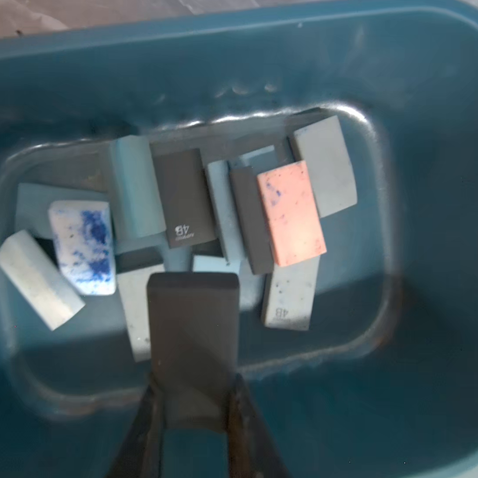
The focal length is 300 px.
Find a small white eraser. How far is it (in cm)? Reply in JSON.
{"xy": [23, 262], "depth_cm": 13.4}
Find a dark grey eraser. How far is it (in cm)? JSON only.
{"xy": [182, 183], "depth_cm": 14.7}
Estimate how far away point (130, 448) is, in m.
0.066
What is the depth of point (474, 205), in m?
0.127
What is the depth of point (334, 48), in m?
0.111
